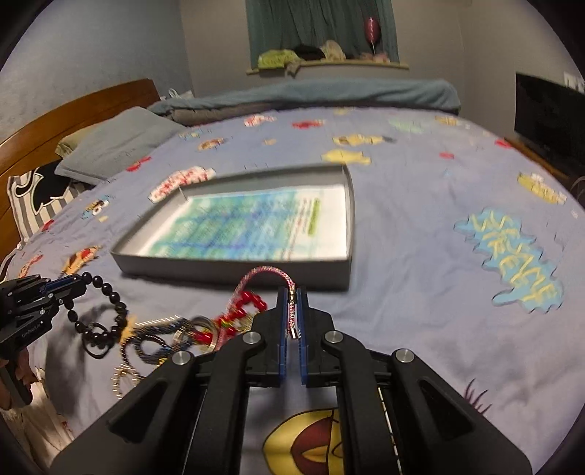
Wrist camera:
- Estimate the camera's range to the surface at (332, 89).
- Maybe 95.9 cm.
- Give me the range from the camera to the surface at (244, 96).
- 104.2 cm.
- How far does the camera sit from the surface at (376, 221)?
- I'd estimate 24.2 cm.
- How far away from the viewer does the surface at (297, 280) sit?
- I'd estimate 17.7 cm.
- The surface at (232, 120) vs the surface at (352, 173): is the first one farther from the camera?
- Yes.
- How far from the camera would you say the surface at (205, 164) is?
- 53.1 cm, roughly.
